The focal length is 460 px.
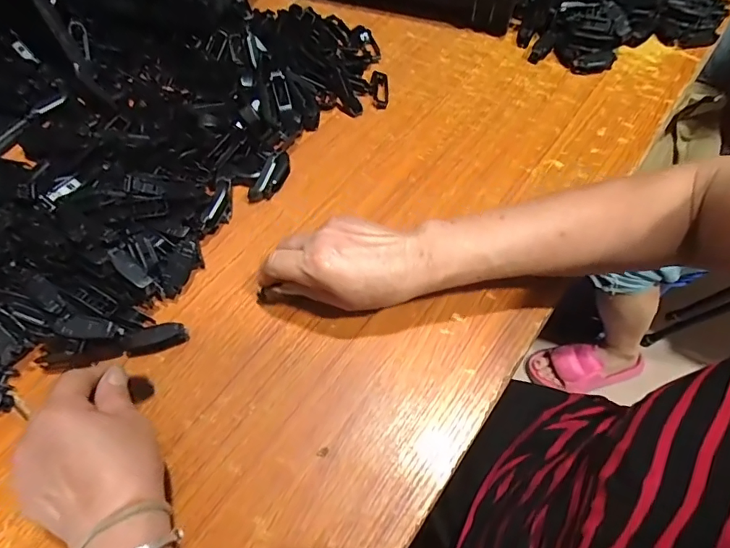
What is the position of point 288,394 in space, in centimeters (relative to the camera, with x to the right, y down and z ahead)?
(-6.2, 9.8, 37.1)

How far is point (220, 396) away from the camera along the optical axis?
0.370 m

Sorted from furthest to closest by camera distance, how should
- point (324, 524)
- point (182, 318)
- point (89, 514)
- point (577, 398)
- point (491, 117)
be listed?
1. point (491, 117)
2. point (577, 398)
3. point (182, 318)
4. point (324, 524)
5. point (89, 514)

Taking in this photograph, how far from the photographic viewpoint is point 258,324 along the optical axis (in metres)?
0.402

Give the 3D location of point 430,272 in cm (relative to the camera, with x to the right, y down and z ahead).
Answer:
(4.9, -0.1, 34.6)

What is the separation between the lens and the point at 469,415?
36.1 cm

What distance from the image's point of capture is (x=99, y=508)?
10.19 inches

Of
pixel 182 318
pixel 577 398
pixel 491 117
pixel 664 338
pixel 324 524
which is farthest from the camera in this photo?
pixel 664 338

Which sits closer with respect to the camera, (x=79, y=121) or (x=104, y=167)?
(x=104, y=167)

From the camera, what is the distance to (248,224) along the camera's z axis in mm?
452

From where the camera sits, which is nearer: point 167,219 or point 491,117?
point 167,219

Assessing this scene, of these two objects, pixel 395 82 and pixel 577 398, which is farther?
pixel 395 82

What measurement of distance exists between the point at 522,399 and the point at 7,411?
0.472m

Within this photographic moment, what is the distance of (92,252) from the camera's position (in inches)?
14.38

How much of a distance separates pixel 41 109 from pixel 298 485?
47.8 centimetres

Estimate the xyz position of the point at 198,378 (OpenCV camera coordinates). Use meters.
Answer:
(-0.138, 0.086, 0.379)

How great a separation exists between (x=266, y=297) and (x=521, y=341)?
0.222m

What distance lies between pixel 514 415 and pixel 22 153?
59.2 cm

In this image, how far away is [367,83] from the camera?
0.539 m

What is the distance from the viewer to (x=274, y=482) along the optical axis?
33.8 centimetres

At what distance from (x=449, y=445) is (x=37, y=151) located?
0.511 meters

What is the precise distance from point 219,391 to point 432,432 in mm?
174

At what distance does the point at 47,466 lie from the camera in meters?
0.273
